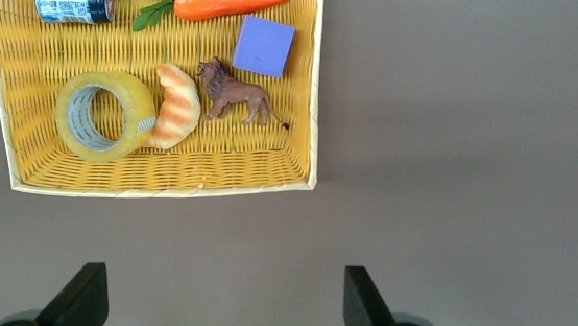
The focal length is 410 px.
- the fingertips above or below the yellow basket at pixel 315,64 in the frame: below
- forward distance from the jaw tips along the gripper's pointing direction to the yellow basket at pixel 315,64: 32.7 centimeters
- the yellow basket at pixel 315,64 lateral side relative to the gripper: right
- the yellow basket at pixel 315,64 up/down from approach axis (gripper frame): up by 9.8 centimeters
